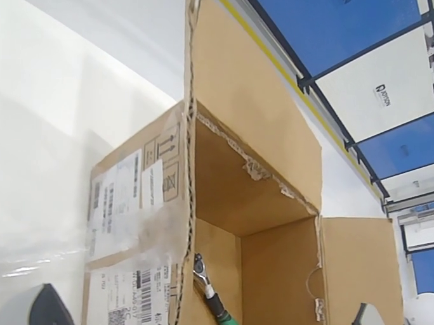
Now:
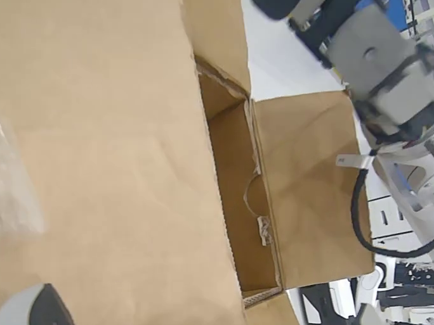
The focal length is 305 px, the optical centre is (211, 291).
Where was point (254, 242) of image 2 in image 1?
[310, 318]
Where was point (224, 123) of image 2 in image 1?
[298, 229]
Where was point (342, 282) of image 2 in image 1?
out of view
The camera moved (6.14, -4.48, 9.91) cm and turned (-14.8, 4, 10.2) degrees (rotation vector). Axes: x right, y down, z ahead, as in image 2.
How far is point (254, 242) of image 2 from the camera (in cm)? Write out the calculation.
Match in image 1: (310, 318)
Lens distortion: small
Without the rotation = (310, 318) rotated by (14.8, -4, -10.2) degrees = (285, 223)
Parallax in x = 285 - 254 = 31 px
Pixels from centre = 285 - 211 = 74 px
Depth = (focal length * move right - pixels from centre * move ahead) / parallax = (305 * 6.14 - 74 * 9.91) / 31 = (1872.7 - 733.34) / 31 = 1139.36 / 31 = 36.8 cm
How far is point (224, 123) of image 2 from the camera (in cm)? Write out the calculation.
Match in image 1: (298, 229)
Lens distortion: small
Without the rotation = (298, 229) rotated by (14.8, -4, -10.2) degrees = (262, 128)
Parallax in x = 262 - 224 = 38 px
Pixels from centre = 262 - 211 = 51 px
Depth = (focal length * move right - pixels from centre * move ahead) / parallax = (305 * 6.14 - 51 * 9.91) / 38 = (1872.7 - 505.41) / 38 = 1367.29 / 38 = 36.0 cm
